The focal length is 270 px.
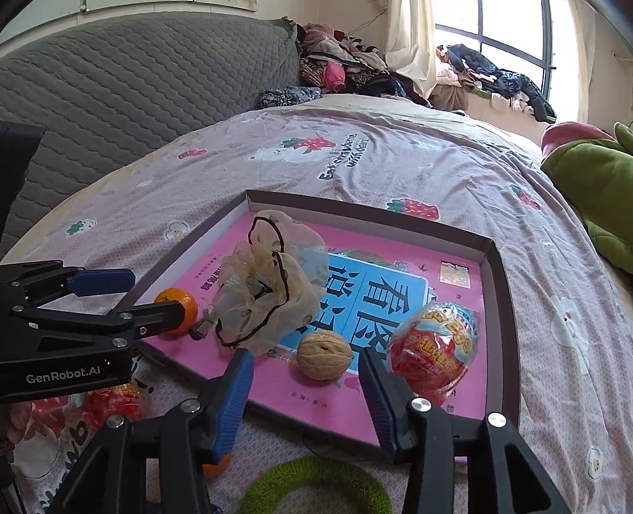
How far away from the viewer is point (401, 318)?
0.652 ft

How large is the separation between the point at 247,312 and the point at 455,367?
0.445 ft

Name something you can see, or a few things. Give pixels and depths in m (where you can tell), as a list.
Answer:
- shallow box tray [501,295]: 0.189 m
- walnut [324,356]: 0.148 m
- red packet [111,403]: 0.100 m
- red foil egg [434,349]: 0.127 m
- grey headboard [115,95]
- green knitted ring [315,498]

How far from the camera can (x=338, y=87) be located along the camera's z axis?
144.9 cm

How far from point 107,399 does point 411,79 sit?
2.346m

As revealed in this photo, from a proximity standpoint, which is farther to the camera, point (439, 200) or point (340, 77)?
point (340, 77)

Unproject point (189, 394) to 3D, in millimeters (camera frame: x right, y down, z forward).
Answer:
(-86, 91, 148)

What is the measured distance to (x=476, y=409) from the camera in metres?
0.132

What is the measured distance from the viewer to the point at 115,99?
50.9 cm

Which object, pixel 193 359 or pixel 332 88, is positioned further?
pixel 332 88

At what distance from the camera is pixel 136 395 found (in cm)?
11.9

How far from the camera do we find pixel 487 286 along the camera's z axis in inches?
8.52

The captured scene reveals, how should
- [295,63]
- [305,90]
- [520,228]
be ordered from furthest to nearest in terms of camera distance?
[295,63], [305,90], [520,228]

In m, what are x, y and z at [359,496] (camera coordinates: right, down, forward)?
(0.023, 0.116, 0.090)

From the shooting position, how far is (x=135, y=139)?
616 millimetres

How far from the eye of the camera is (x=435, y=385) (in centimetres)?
12.4

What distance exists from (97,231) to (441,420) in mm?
464

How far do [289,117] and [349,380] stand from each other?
0.766 meters
